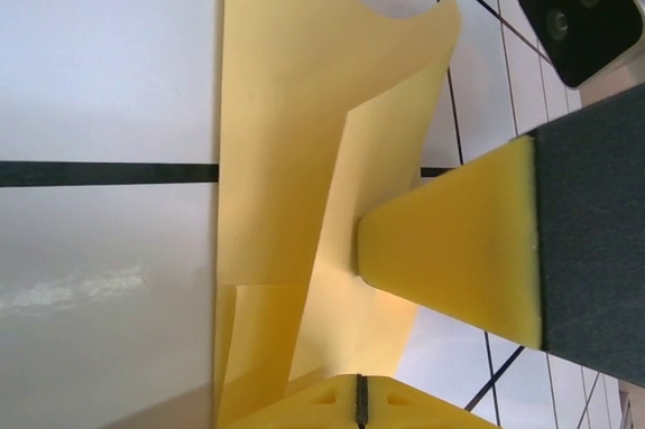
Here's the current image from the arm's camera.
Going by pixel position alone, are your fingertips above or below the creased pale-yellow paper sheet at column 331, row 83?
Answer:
Below.
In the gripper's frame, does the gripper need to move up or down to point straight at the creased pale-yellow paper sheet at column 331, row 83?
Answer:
Up.
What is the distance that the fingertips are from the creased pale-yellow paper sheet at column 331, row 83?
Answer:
8.9 centimetres.
